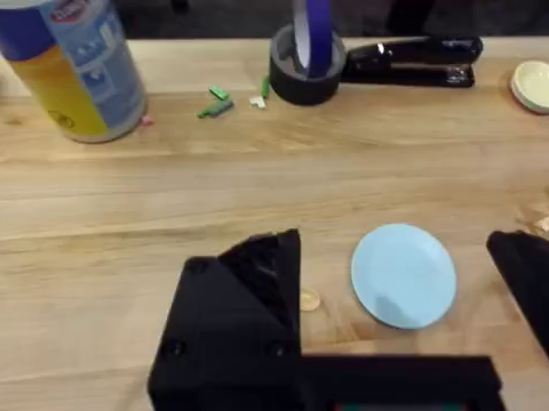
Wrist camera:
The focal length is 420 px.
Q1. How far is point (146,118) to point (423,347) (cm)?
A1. 40.5 cm.

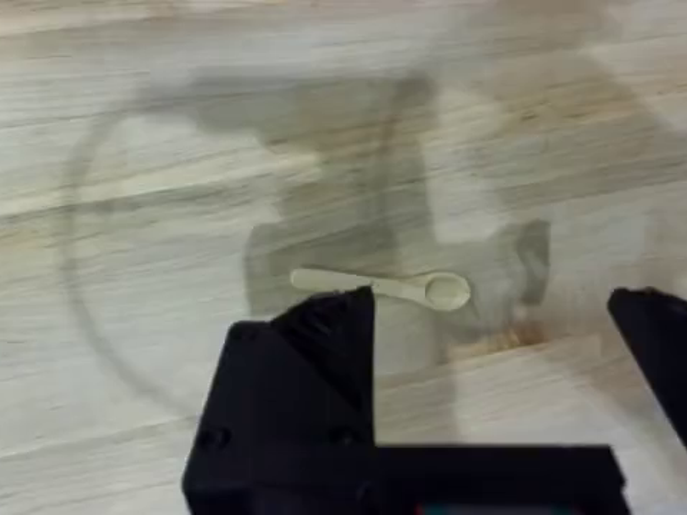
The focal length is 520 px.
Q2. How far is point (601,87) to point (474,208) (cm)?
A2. 11.0 cm.

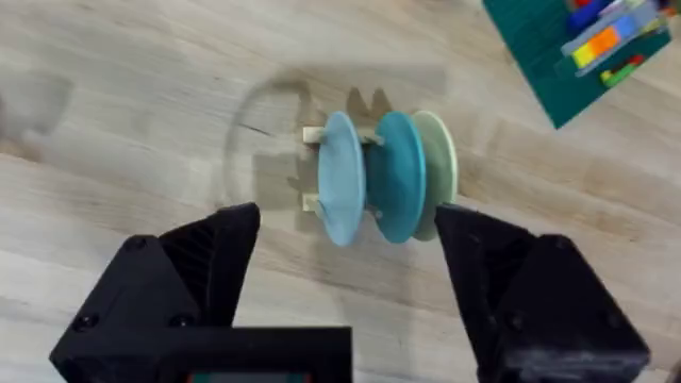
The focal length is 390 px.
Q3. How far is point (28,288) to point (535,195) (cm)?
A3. 53.4 cm.

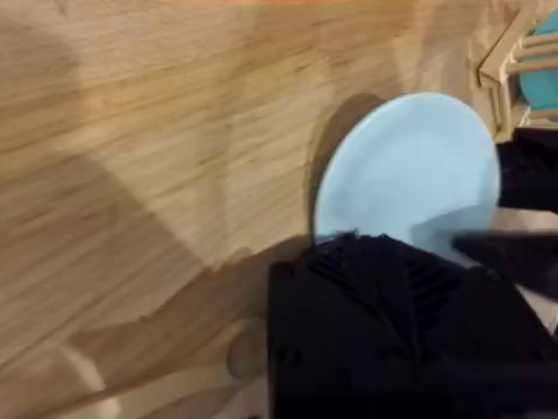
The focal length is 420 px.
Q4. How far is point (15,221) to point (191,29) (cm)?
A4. 8.4 cm.

